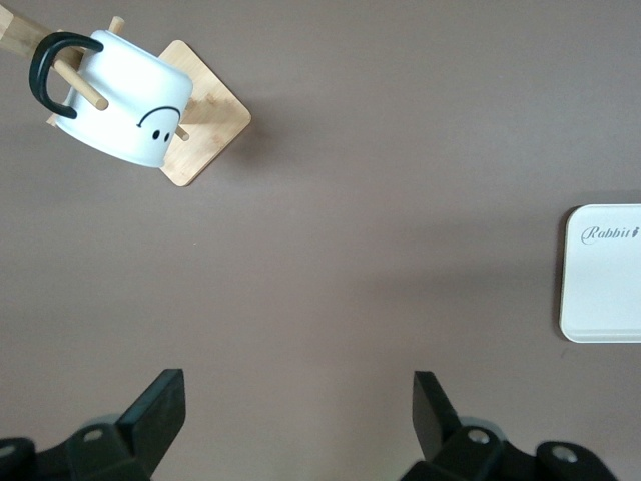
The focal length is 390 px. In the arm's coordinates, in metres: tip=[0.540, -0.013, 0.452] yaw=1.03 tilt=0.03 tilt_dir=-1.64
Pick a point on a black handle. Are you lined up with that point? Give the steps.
Black handle: pixel (58, 40)
Spot straight below the gripper: (326, 254)
Gap right in the image ≈ -0.189 m
Gap up in the image ≈ 0.205 m
Image right, in the arm's axes = (cos(yaw), sin(yaw)) = (cos(1.03), sin(1.03)) = (0.515, 0.857)
Image up, in the arm's axes = (-sin(yaw), cos(yaw)) = (-0.857, 0.515)
Move = gap right × image right + gap up × image up = -0.189 × (0.515, 0.857) + 0.205 × (-0.857, 0.515) = (-0.273, -0.056) m
New position = tip + move = (0.540, -0.013) + (-0.273, -0.056) = (0.267, -0.069) m
Length of the move = √((-0.273)² + (-0.056)²) = 0.279 m
Lined up (within 0.02 m)? 0.279 ≥ 0.02, so no
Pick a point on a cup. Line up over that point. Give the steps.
Cup: pixel (147, 92)
Spot straight below the gripper: (326, 254)
Gap right in the image ≈ -0.137 m
Gap up in the image ≈ 0.173 m
Image right, in the arm's axes = (cos(yaw), sin(yaw)) = (cos(1.03), sin(1.03)) = (0.515, 0.857)
Image up, in the arm's axes = (-sin(yaw), cos(yaw)) = (-0.857, 0.515)
Move = gap right × image right + gap up × image up = -0.137 × (0.515, 0.857) + 0.173 × (-0.857, 0.515) = (-0.219, -0.028) m
New position = tip + move = (0.540, -0.013) + (-0.219, -0.028) = (0.321, -0.041) m
Length of the move = √((-0.219)² + (-0.028)²) = 0.221 m
Lined up to begin with (within 0.02 m)? 0.221 ≥ 0.02, so no
